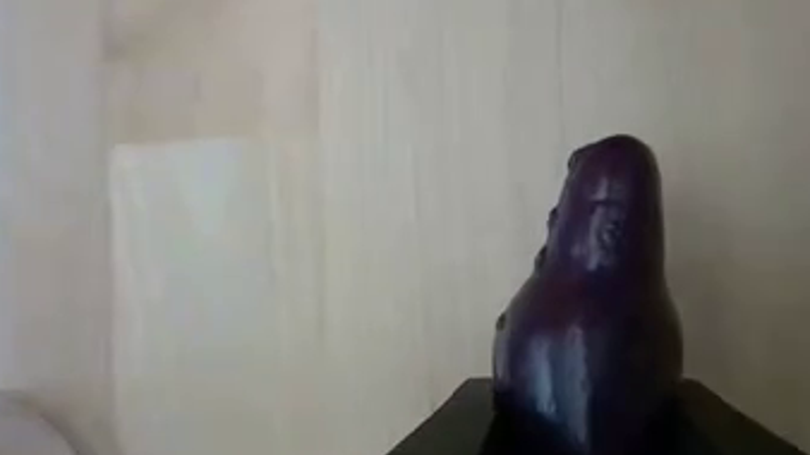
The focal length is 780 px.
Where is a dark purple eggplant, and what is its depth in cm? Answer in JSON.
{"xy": [588, 331], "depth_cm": 9.0}
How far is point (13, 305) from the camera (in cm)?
16.3
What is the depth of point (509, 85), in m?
0.136
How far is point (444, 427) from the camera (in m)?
0.087
